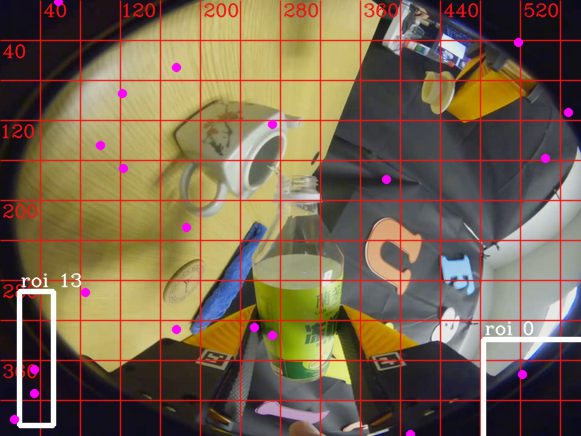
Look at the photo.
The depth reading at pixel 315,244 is 11.1 centimetres.
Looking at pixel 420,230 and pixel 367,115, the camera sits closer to pixel 367,115.
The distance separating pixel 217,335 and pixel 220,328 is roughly 0.8 centimetres.
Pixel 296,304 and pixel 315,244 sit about 4.2 centimetres from each other.
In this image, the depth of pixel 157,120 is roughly 9.9 centimetres.
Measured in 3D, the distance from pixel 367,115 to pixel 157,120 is 91.1 centimetres.
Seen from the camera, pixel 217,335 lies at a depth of 8.8 centimetres.
